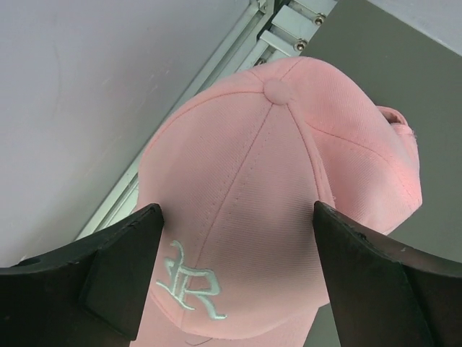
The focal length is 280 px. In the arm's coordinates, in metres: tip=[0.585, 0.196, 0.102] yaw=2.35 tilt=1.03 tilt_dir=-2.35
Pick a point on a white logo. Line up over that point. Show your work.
White logo: pixel (191, 285)
Spot straight below the gripper: (236, 210)
Error right in the picture ≈ -0.022 m
Error up in the picture ≈ -0.038 m
Picture right, in the arm's axes = (cos(yaw), sin(yaw)) = (cos(2.35), sin(2.35)) = (-0.703, 0.711)
Picture up, in the arm's axes = (-sin(yaw), cos(yaw)) = (-0.711, -0.703)
Move = error right × picture right + error up × picture up = -0.022 × (-0.703, 0.711) + (-0.038) × (-0.711, -0.703) = (0.042, 0.011) m
New position = tip + move = (0.585, 0.196) + (0.042, 0.011) = (0.627, 0.207) m
Distance to move = √(0.042² + 0.011²) = 0.043 m
Lined up before the move (within 0.02 m)? 0.043 ≥ 0.02, so no
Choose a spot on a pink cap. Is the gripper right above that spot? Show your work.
Pink cap: pixel (275, 166)
Spot straight below the gripper: (236, 210)
Error right in the picture ≈ 0.020 m
Error up in the picture ≈ 0.020 m
Picture right, in the arm's axes = (cos(yaw), sin(yaw)) = (cos(2.35), sin(2.35)) = (-0.703, 0.711)
Picture up, in the arm's axes = (-sin(yaw), cos(yaw)) = (-0.711, -0.703)
Move = error right × picture right + error up × picture up = 0.020 × (-0.703, 0.711) + 0.020 × (-0.711, -0.703) = (-0.028, 0.000) m
New position = tip + move = (0.585, 0.196) + (-0.028, 0.000) = (0.557, 0.196) m
Distance to move = √((-0.028)² + 0.000²) = 0.028 m
Lined up (within 0.02 m)? 0.028 ≥ 0.02, so no
